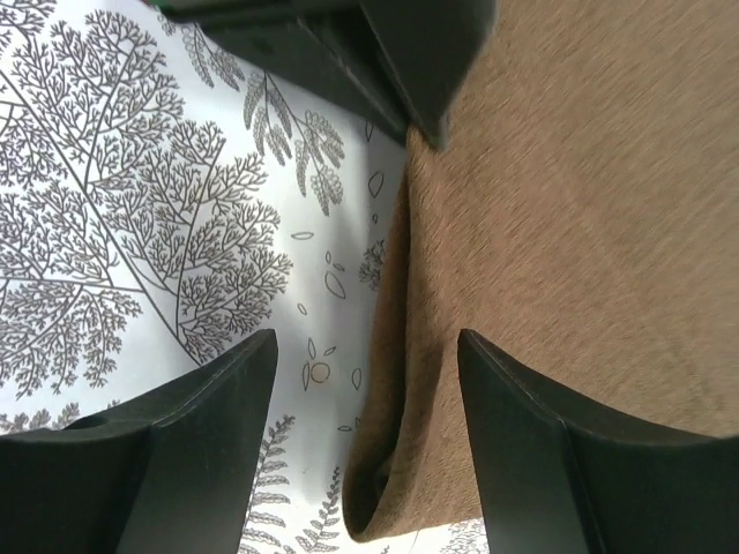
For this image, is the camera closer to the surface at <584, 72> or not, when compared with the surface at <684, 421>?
yes
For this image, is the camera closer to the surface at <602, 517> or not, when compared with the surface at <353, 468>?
yes
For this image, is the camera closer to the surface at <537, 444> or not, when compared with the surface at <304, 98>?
yes
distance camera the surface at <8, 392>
13.8 cm
